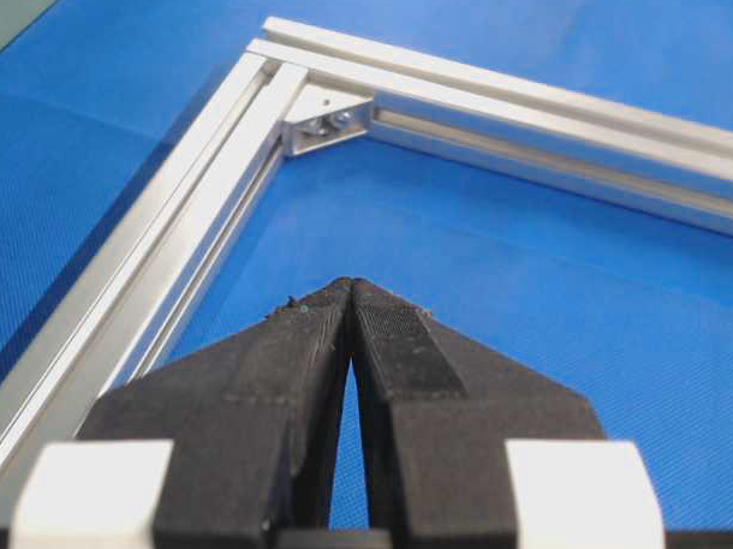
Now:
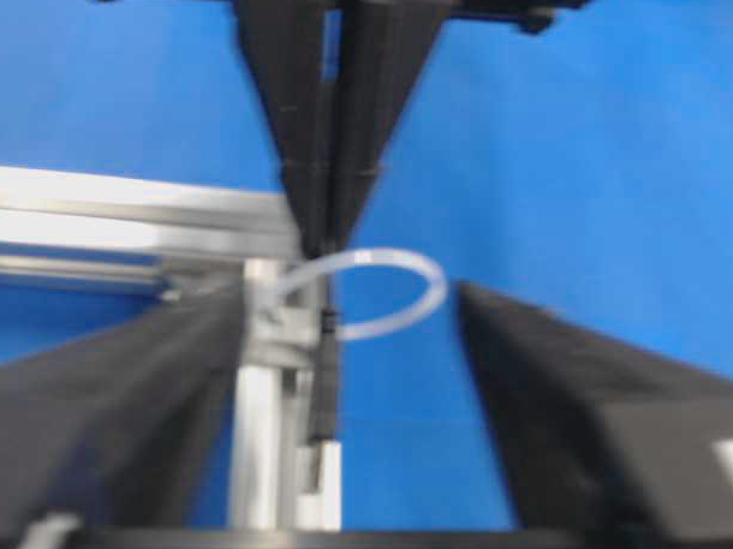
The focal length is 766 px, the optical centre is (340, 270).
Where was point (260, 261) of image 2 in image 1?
out of view
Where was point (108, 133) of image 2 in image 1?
[708, 115]
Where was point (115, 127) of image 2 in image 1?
[714, 112]
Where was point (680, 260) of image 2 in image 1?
out of view
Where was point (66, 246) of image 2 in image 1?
[729, 180]
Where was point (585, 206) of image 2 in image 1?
out of view
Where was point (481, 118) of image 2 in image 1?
out of view
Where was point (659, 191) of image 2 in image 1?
out of view
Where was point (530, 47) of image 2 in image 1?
out of view
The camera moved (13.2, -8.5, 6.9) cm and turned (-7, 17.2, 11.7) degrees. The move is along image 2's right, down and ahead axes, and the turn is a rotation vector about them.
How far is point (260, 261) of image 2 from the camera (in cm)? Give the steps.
Same point in image 1: out of view, so can't triangulate
Depth ~ 25.4 cm
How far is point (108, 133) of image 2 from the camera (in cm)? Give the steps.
Same point in image 1: (708, 115)
Lens distortion: small
With the camera's turn undone = (708, 115) rotated by (7, -17.2, -11.7) degrees = (418, -14)
Parallax in x = 418 - 108 = 310 px
Pixels from centre = 418 - 340 = 78 px
Depth = (focal length * move right - pixels from centre * move ahead) / parallax = (766 * 13.2 - 78 * 6.9) / 310 = (10111.2 - 538.2) / 310 = 9573 / 310 = 30.9 cm
